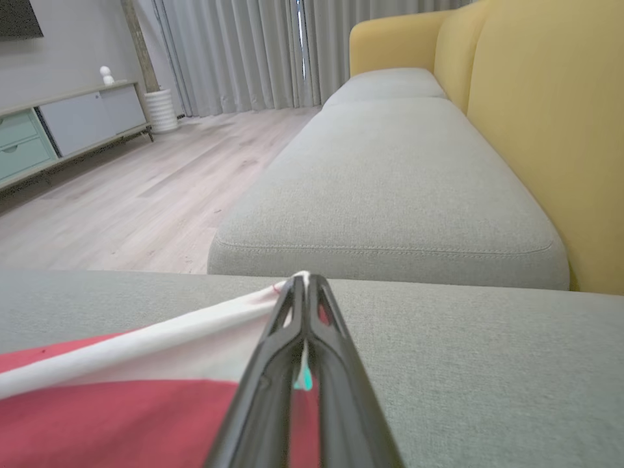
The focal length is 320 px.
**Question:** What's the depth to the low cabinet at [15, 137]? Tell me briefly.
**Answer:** Estimated at 1.76 meters.

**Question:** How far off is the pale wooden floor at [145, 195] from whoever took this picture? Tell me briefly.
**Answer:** Around 1.73 meters.

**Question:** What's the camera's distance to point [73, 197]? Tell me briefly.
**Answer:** Estimated at 1.84 meters.

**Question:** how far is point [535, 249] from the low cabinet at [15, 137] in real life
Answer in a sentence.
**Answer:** They're about 2.46 meters apart.

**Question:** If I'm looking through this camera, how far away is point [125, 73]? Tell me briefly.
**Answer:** Roughly 2.97 meters from the viewpoint.

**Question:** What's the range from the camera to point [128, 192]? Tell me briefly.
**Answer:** Around 1.79 meters.

